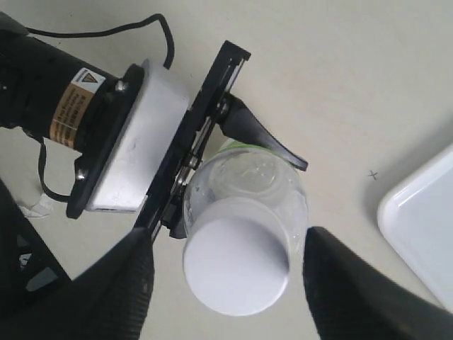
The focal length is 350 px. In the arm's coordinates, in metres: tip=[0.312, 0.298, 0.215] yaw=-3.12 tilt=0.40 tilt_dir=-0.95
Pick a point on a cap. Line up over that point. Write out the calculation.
Cap: pixel (235, 266)
Spot straight below the gripper: (233, 249)
Error right in the picture ≈ 0.001 m
Error up in the picture ≈ -0.006 m
Picture right, in the arm's axes = (cos(yaw), sin(yaw)) = (cos(-3.12), sin(-3.12)) = (-1.000, -0.022)
Picture up, in the arm's axes = (-sin(yaw), cos(yaw)) = (0.022, -1.000)
Move = error right · picture right + error up · picture up = 0.001 · (-1.000, -0.022) + (-0.006) · (0.022, -1.000) = (-0.001, 0.006) m
Goal = tip + move = (0.312, 0.298) + (-0.001, 0.006) = (0.311, 0.304) m
Distance to move = √((-0.001)² + 0.006²) = 0.006 m
Lined up before moving (within 0.02 m)? 0.006 < 0.02, so yes
